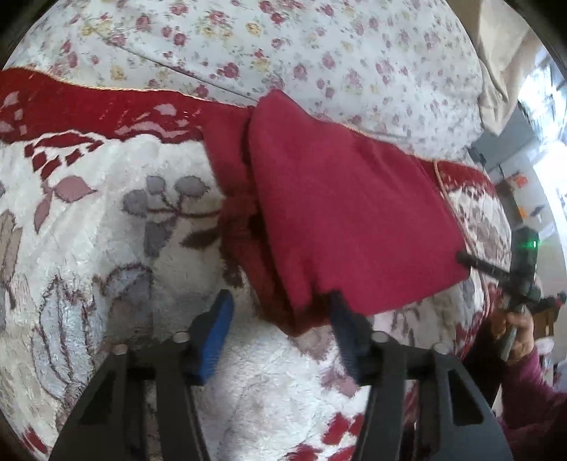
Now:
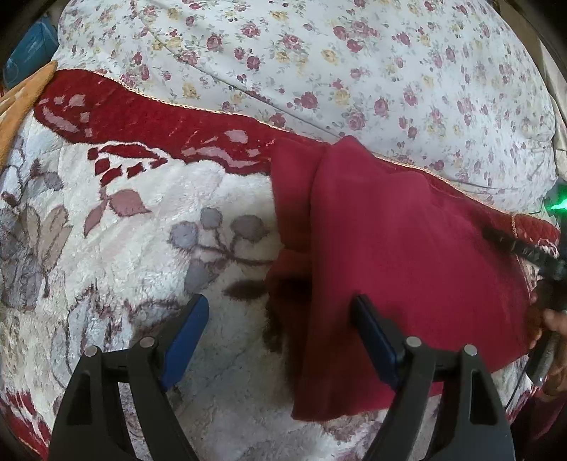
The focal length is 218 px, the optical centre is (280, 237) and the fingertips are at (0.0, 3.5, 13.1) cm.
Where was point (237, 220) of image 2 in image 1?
[180, 182]
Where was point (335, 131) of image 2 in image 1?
[255, 96]
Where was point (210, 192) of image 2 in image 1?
[152, 161]
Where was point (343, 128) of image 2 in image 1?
[263, 93]
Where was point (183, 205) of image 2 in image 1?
[130, 176]
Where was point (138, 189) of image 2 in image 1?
[80, 174]
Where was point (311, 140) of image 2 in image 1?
[234, 106]
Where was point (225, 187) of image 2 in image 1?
[163, 155]
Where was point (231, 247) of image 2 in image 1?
[178, 205]
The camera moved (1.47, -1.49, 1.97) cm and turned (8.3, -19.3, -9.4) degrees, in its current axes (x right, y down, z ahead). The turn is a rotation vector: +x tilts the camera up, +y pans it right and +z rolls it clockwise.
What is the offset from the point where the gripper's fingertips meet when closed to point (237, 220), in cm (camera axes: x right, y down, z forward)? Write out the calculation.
Match in image 1: (180, 182)
Lens distortion: too large to triangulate
Estimated depth: about 15.9 cm
Right of the camera = (x - centre x) * depth / focal length = (237 - 280) * 15.9 / 218 = -3.1 cm
Down from the camera = (y - centre y) * depth / focal length = (220 - 237) * 15.9 / 218 = -1.2 cm
Offset = (right, down, depth) - fingertips = (-3.1, -1.2, 15.9) - (0.0, 3.5, 13.1) = (-3.1, -4.7, 2.8) cm
Between the fingers? no
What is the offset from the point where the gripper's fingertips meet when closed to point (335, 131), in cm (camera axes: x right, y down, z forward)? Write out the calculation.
Match in image 1: (255, 96)
Lens distortion: too large to triangulate
Estimated depth: about 28.0 cm
Right of the camera: about 7.9 cm
Down from the camera: about -15.3 cm
Offset = (right, down, depth) - fingertips = (7.9, -15.3, 28.0) - (0.0, 3.5, 13.1) = (7.9, -18.8, 14.9) cm
Between the fingers? no
